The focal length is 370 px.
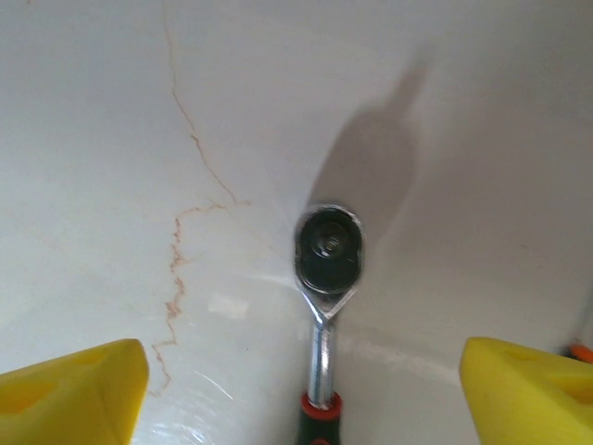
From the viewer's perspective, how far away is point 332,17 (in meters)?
0.128

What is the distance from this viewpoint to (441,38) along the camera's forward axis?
128mm

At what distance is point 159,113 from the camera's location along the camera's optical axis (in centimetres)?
13.9

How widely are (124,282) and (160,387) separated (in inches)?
2.03

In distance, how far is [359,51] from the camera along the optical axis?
130 mm

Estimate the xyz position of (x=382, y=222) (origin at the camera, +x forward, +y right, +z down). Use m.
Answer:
(0.143, 0.033, 0.000)

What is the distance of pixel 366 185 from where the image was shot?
140 mm

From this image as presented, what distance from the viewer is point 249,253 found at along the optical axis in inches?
5.84

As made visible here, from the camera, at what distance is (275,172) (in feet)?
0.463

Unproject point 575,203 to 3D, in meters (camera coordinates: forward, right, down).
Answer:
(0.138, 0.107, -0.007)

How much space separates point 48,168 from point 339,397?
0.153 m

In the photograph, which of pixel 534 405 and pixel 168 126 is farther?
pixel 168 126

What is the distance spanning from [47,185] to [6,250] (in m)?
0.036

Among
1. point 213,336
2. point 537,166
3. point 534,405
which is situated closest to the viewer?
point 534,405

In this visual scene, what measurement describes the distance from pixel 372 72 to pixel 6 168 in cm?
14.9

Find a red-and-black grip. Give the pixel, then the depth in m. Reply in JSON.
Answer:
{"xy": [320, 426], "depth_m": 0.147}

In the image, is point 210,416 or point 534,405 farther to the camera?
point 210,416

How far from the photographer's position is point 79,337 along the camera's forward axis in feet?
0.528
